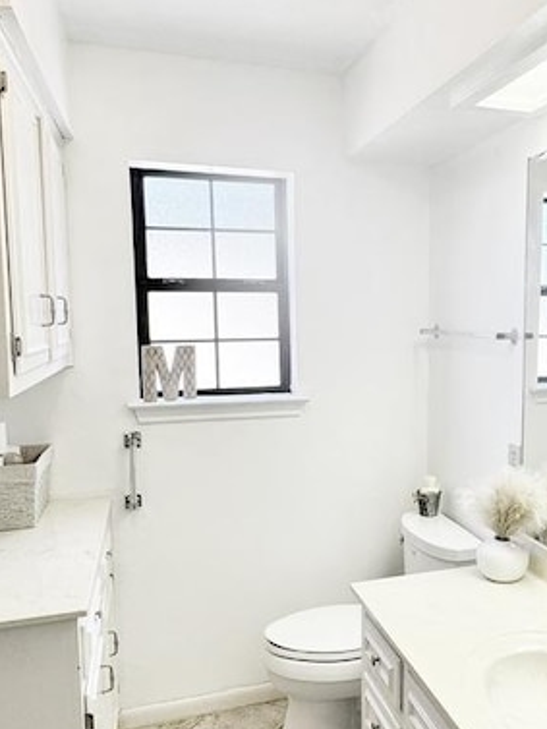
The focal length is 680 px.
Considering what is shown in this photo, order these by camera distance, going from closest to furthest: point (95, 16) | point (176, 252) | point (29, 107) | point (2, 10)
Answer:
1. point (2, 10)
2. point (29, 107)
3. point (95, 16)
4. point (176, 252)

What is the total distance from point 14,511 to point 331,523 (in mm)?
1242

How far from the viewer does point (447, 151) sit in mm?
2624

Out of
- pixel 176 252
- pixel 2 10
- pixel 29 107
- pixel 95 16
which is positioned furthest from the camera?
pixel 176 252

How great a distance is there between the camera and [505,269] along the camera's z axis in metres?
2.27

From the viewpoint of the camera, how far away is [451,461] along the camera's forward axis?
2739 millimetres

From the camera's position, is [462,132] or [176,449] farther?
[176,449]

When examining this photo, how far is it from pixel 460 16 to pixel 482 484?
1337 mm

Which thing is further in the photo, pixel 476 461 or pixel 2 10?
pixel 476 461

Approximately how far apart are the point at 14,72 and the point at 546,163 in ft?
4.88

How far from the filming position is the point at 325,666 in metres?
2.26

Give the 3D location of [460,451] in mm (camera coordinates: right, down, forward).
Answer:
(773, 356, 2650)

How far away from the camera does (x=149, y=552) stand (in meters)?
2.79

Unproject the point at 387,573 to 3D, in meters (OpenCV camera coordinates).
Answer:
(0.53, 0.94, 2.98)

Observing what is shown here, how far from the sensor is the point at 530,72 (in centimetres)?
186

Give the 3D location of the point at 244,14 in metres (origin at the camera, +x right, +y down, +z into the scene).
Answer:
(-0.07, -1.15, 2.33)

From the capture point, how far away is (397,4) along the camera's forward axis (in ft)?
7.03

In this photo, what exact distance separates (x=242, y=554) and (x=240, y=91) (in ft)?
6.09

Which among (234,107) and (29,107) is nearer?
(29,107)

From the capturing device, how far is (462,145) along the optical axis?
251 centimetres

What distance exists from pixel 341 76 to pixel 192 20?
67cm

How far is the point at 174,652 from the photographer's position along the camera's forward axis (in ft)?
9.30

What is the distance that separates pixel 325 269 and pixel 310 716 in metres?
1.72
